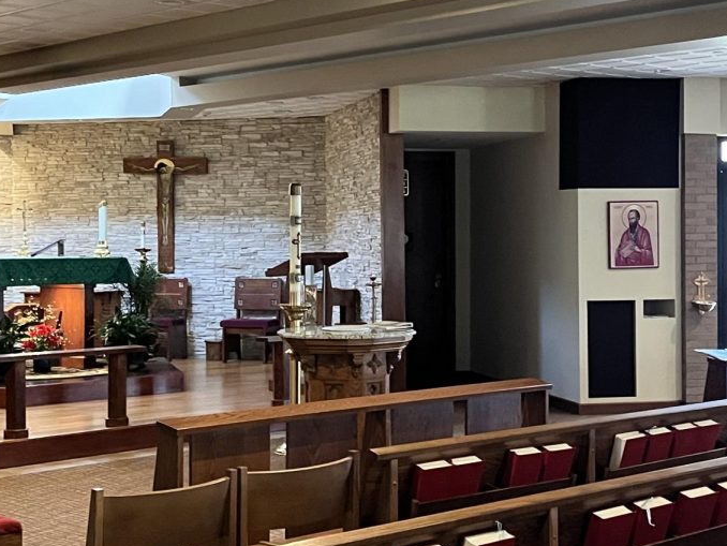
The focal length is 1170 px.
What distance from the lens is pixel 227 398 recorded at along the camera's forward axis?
9.73 metres

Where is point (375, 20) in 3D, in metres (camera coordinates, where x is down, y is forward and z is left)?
(-1.43, 6.60, -0.07)

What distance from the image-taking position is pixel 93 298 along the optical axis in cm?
1097

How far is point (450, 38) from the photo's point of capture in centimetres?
801

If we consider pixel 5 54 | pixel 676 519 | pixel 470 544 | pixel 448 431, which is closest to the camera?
pixel 470 544

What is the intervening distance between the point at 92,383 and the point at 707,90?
5621 mm

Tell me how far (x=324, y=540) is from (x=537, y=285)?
26.6 ft

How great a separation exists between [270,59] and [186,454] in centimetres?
490

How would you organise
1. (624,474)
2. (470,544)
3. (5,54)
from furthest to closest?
(5,54) → (624,474) → (470,544)

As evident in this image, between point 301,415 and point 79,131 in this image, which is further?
point 79,131

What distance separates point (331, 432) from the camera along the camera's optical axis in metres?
4.67

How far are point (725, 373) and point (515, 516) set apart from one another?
13.4ft

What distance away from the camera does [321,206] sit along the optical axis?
12846mm

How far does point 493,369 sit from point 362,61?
159 inches

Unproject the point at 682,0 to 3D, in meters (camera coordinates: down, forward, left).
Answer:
(-1.58, 6.75, -1.85)

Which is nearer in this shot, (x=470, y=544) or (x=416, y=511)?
(x=470, y=544)

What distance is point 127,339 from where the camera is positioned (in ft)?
31.3

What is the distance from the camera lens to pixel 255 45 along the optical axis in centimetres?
734

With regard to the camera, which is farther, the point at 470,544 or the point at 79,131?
the point at 79,131

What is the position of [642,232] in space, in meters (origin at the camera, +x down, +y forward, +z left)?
(-0.34, 9.72, -2.33)

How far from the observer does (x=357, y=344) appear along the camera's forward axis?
20.9 ft

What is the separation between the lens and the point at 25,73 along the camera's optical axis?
902 centimetres

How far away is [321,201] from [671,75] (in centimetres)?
462
